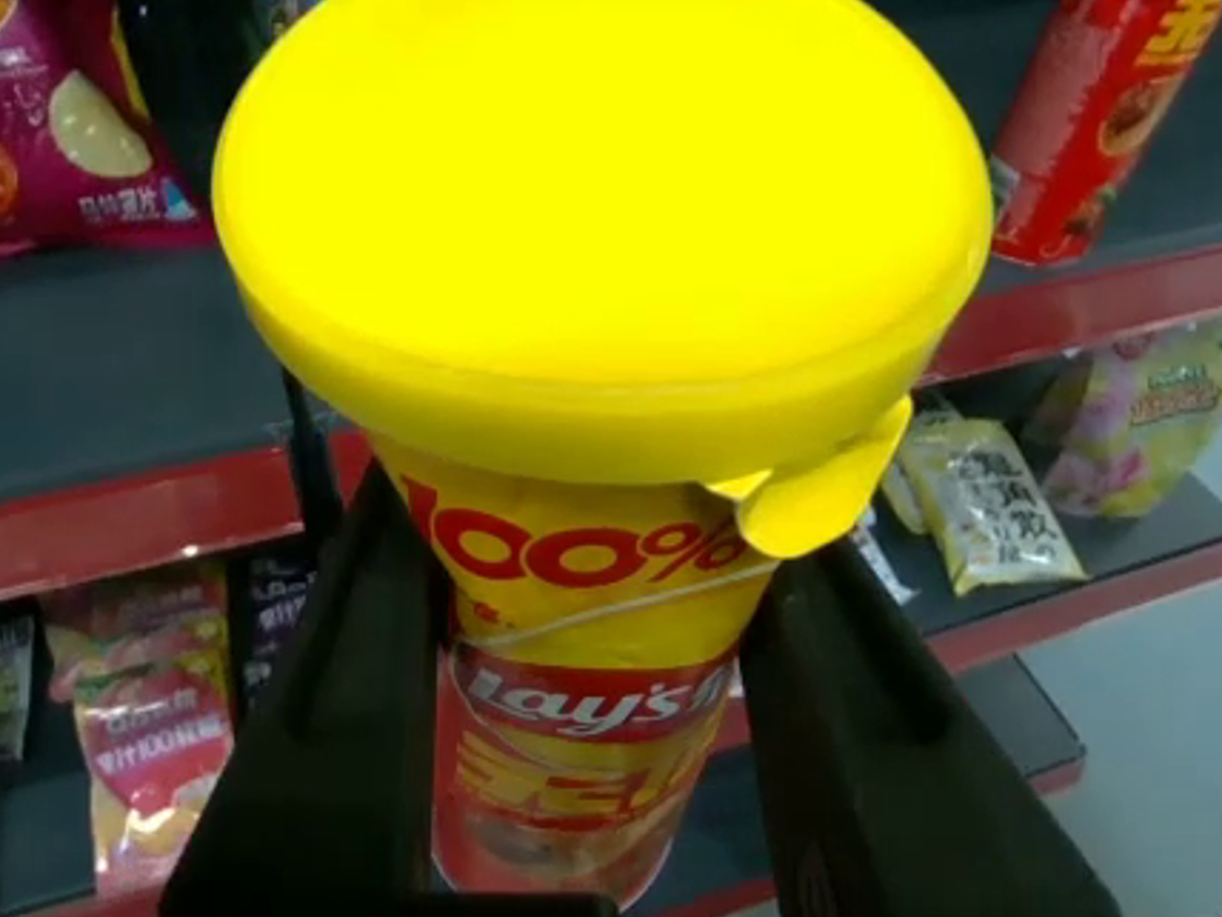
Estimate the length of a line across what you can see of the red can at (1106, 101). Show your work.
Physical size ~ 6.4 cm
Edge pixels: (1032, 60), (1152, 127)
Size in the image = sqrt((1152 - 1032)**2 + (127 - 60)**2) = 137 px
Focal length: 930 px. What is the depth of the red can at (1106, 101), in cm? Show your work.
Depth = focal length * physical size / size in the image = 930 * 6.4 / 137 = 43.4 cm
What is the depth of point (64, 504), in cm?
36.9
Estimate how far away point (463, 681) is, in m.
0.11
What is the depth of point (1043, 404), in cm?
92.4
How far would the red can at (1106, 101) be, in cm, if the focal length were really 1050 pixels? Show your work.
Depth = focal length * physical size / size in the image = 1050 * 6.4 / 137 = 49.1 cm
